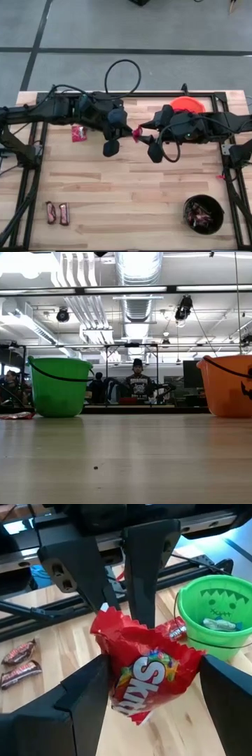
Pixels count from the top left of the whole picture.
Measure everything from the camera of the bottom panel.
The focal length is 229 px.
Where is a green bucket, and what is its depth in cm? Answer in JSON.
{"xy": [223, 609], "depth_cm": 52.6}
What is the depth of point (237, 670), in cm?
8.8
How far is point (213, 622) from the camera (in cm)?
49.9
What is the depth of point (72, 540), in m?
0.118
